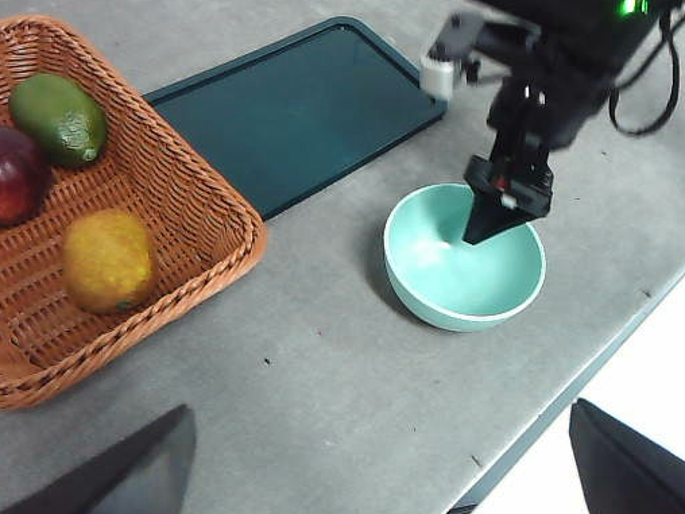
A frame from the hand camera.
How wide is the green fruit seen at (49, 108), so I know how far to open the claw? In millimeters, please. No need to be exact.

about 48 millimetres

How long is the green fruit seen at (49, 108) physically? In millimeters, please. No need to be exact.

about 74 millimetres

Give me the range from the camera to the green fruit seen at (49, 108). In millimeters, please. No need to be exact.

about 434 millimetres

depth from camera for the brown wicker basket seen at (22, 344)
In millimeters, please. No need to be exact.

about 395 millimetres

